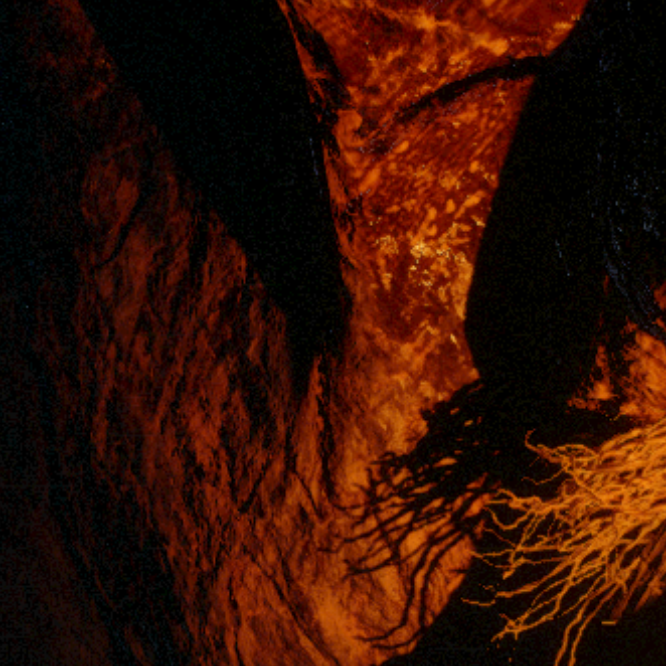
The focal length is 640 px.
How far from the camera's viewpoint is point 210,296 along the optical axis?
9.15 ft

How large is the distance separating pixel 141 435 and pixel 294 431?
95 cm

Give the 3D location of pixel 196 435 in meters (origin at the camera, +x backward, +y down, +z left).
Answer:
(-2.76, 0.46, 0.61)

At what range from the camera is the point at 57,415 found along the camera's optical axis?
3365 mm

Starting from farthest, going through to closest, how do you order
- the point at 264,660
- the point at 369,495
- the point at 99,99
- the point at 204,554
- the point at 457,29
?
1. the point at 99,99
2. the point at 204,554
3. the point at 264,660
4. the point at 369,495
5. the point at 457,29

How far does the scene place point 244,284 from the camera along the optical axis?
8.78 ft

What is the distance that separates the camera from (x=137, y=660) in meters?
3.18

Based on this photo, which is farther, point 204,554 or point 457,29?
point 204,554

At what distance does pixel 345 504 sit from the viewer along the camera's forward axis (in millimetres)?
2256

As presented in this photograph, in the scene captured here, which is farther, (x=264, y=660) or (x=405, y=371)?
(x=264, y=660)

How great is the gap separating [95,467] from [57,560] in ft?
2.82

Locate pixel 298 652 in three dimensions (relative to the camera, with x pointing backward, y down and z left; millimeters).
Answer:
(-2369, 1258, 134)

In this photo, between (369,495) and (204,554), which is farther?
(204,554)

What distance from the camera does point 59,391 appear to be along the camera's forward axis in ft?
11.0

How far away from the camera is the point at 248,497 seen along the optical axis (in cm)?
252

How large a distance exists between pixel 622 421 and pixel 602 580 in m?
0.54

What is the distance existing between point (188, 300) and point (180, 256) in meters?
0.20

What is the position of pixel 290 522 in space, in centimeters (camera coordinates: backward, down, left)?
(-238, 73, 16)

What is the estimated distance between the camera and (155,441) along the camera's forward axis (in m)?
2.89

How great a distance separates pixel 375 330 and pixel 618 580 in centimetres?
95

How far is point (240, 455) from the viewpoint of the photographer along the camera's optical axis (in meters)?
2.60

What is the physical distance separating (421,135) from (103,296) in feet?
6.48

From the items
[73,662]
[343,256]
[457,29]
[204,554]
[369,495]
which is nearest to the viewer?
[457,29]
